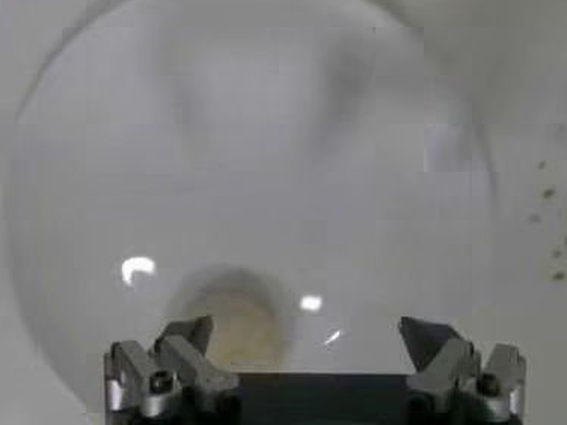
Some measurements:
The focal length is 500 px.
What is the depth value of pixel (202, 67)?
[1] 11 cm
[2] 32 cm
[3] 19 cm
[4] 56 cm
2

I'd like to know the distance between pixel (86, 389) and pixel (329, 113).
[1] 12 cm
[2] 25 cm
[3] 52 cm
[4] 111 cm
2

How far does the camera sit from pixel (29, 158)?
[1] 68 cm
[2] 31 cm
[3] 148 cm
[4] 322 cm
2

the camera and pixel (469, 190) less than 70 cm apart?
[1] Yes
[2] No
1

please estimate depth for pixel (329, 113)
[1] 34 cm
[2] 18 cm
1

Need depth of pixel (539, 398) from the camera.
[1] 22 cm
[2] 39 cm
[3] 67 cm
2

